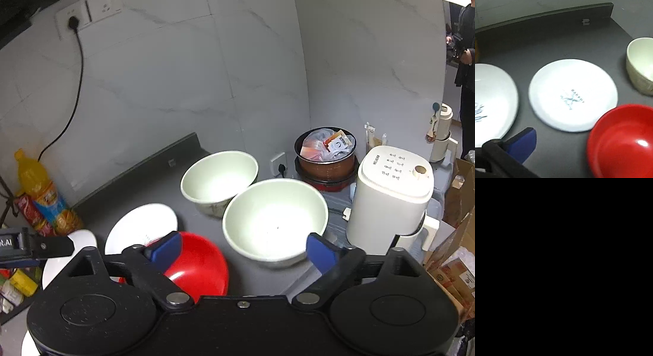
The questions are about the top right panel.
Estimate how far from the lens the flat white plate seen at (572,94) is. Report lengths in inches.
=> 15.9 in
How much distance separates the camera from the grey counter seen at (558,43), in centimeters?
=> 50.8 cm
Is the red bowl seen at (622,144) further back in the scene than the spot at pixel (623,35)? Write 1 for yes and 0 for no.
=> 0
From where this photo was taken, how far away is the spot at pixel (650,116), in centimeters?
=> 30.5 cm
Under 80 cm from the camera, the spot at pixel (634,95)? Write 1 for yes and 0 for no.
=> 1
